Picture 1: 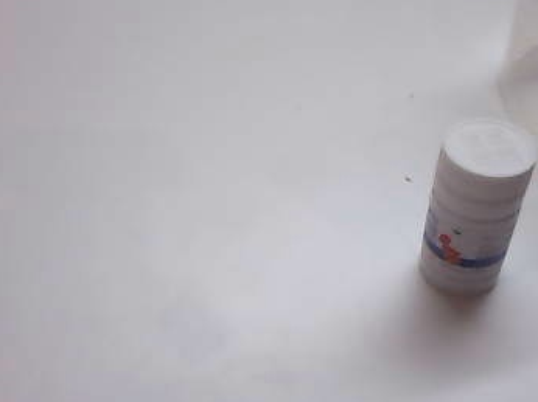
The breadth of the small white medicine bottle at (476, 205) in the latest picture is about 3.2 centimeters.
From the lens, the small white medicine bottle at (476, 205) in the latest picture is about 24.0 centimeters away.
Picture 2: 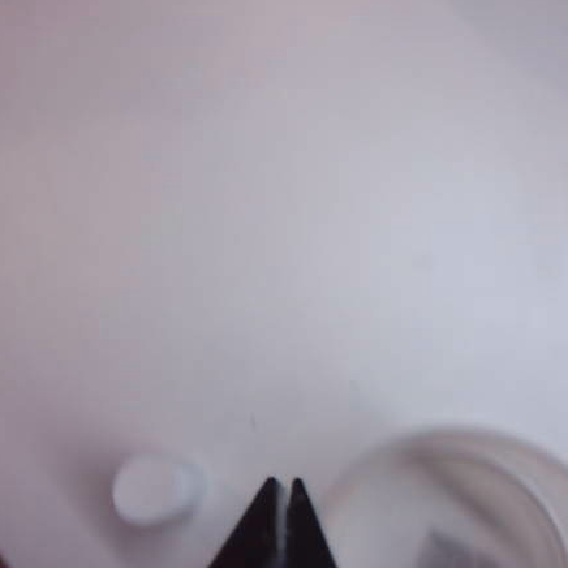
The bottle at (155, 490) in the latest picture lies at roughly 34.6 centimeters from the camera.
